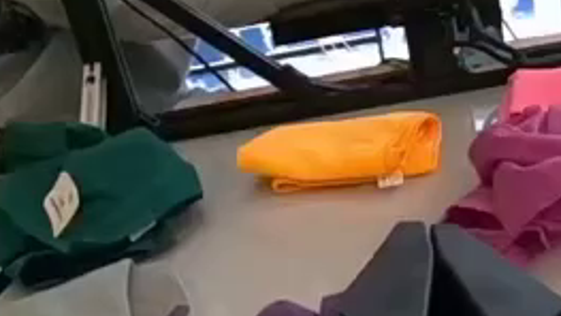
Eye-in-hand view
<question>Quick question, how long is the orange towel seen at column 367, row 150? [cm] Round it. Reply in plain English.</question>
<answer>At full length, the orange towel seen at column 367, row 150 measures close to 17 centimetres.</answer>
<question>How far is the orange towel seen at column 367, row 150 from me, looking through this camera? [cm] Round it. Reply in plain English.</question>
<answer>The orange towel seen at column 367, row 150 sits 58 centimetres from the camera.</answer>
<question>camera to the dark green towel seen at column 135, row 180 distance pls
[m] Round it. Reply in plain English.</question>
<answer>The depth of the dark green towel seen at column 135, row 180 is 0.54 metres.</answer>
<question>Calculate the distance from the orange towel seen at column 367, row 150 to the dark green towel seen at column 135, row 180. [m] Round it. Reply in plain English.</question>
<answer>A straight line from the orange towel seen at column 367, row 150 to the dark green towel seen at column 135, row 180 would be 0.18 metres long.</answer>
